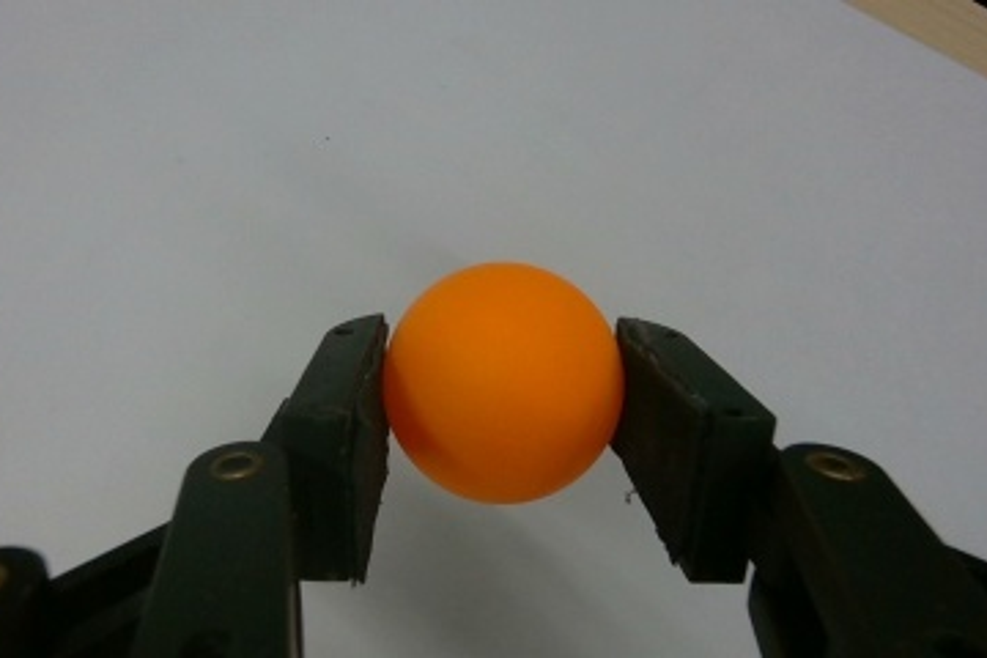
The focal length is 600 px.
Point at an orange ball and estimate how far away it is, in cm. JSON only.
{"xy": [503, 363], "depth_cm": 8.3}
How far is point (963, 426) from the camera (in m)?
0.18
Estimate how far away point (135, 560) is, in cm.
6.6
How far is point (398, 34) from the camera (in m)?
0.22
